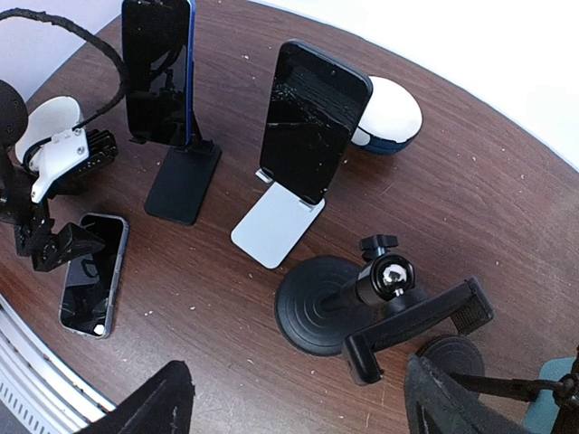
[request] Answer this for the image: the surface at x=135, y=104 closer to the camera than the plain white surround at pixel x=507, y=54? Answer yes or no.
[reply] yes
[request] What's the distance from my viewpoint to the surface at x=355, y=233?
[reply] Estimated at 37 cm.
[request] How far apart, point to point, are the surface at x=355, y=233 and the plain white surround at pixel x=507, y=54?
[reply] About 45 cm, straight-line.
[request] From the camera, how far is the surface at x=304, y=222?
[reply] I'd say 36 cm.
